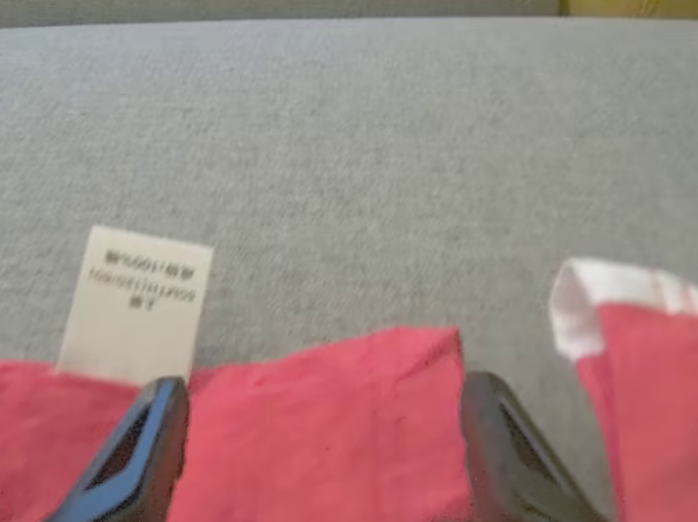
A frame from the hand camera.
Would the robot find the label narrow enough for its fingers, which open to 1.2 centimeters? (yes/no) No.
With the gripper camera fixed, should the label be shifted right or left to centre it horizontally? Right.
